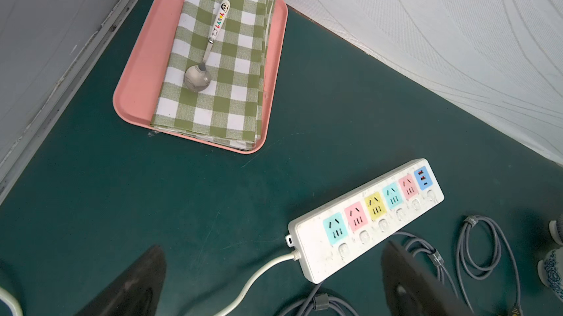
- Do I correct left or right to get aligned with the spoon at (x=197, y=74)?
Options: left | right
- left
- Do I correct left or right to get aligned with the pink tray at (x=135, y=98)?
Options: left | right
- left
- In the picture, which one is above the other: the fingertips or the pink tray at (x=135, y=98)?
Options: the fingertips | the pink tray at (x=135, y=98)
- the pink tray at (x=135, y=98)
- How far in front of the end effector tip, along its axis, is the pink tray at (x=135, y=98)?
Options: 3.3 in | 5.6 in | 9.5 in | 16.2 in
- 9.5 in
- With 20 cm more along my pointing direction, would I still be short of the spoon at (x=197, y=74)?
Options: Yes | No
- Yes
